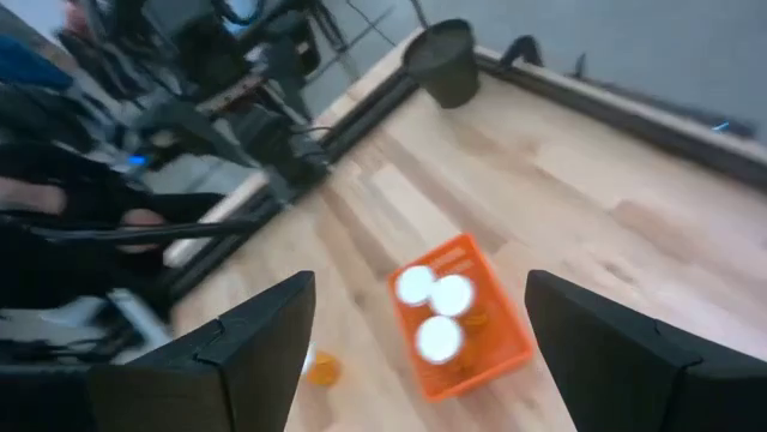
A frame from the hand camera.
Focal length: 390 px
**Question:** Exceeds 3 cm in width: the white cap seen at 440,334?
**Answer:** yes

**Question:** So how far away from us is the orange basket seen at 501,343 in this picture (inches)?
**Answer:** 16.2 in

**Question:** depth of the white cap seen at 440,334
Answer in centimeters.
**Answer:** 38.1 cm

